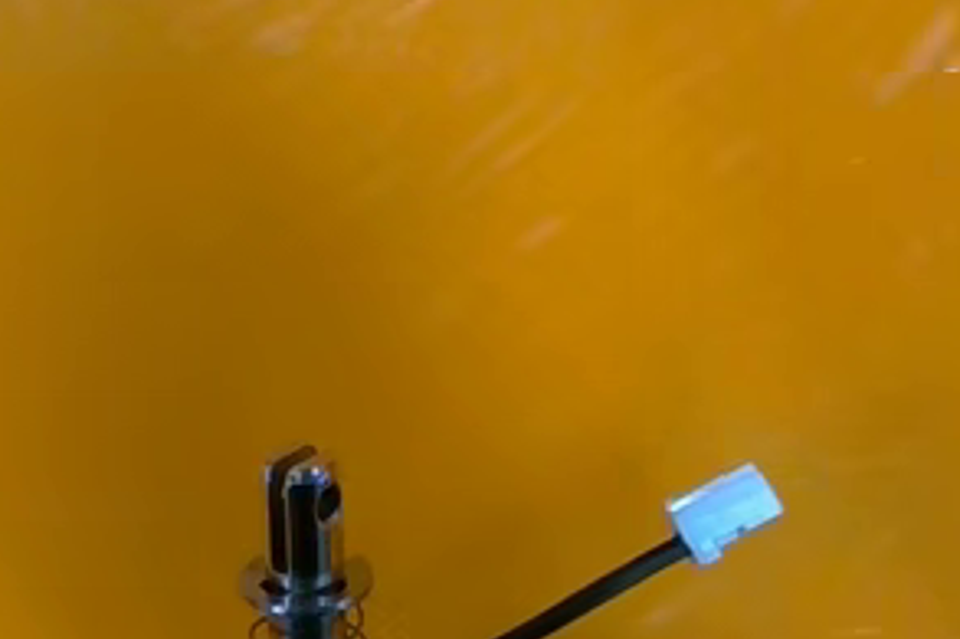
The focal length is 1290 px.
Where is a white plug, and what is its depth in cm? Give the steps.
Location: (729, 512)
Opposite edges: (681, 540), (765, 482)
Apparent size = sqrt((765 - 681)**2 + (540 - 482)**2) = 102 px
Physical size ~ 1.0 cm
Depth = focal length * physical size / apparent size = 1290 * 1.0 / 102 = 12.6 cm
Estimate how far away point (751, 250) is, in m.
0.13
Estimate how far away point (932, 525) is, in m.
0.13
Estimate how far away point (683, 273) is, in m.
0.13
